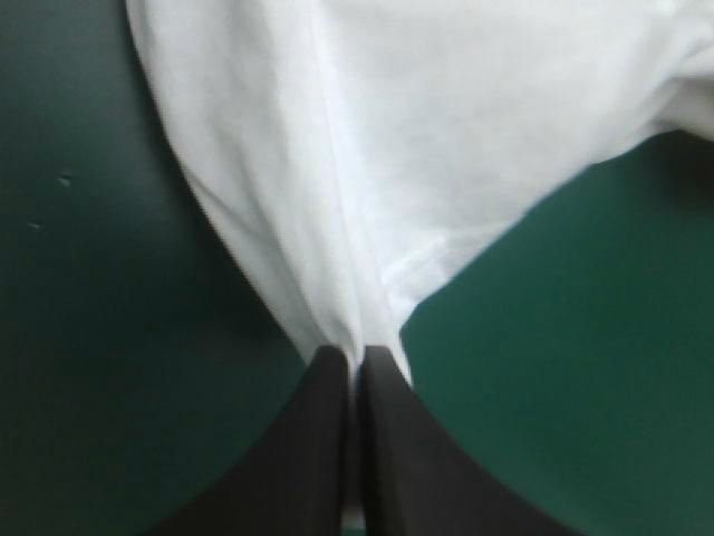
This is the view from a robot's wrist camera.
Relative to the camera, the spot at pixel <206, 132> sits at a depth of 14.0 cm.
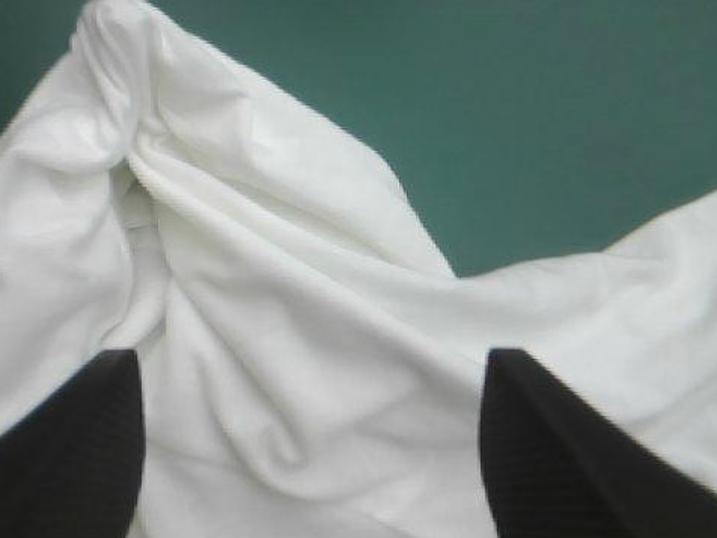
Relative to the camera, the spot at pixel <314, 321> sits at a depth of 26.5 cm.
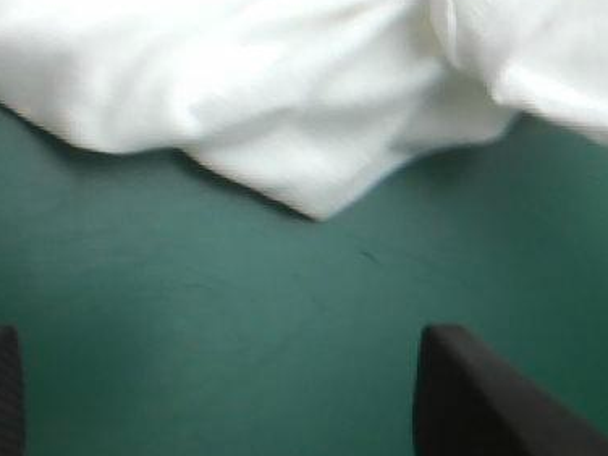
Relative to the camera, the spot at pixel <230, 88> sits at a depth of 24.6 cm.
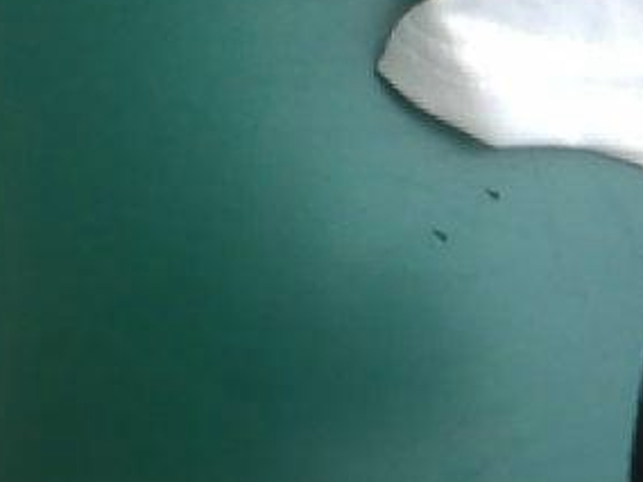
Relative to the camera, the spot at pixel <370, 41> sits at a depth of 22.0 cm.
